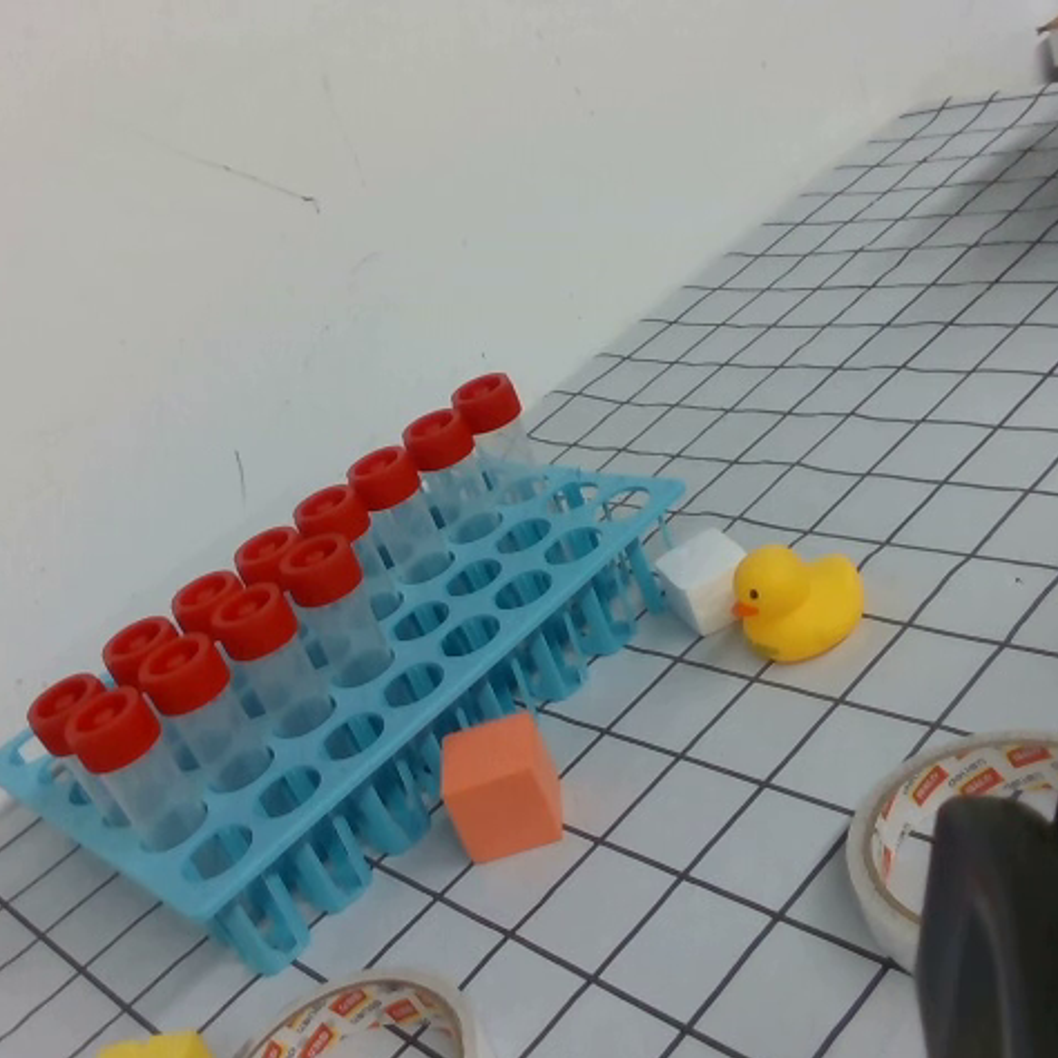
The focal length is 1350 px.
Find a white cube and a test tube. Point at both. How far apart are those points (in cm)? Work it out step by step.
White cube: pixel (697, 570), depth ≈ 55.9 cm
Test tube: pixel (112, 731), depth ≈ 46.0 cm
Difference across the image ≈ 21.8 cm
Depth difference = 55.9 − 46.0 = 9.9 cm
Straight-line distance = √(difference across the image² + depth difference²) = √(21.8² + 9.9²) = 23.9 cm
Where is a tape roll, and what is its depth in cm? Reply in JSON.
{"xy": [1021, 764], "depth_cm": 42.0}
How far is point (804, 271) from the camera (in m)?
0.885
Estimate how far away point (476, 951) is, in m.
0.457
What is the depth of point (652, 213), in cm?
91.2
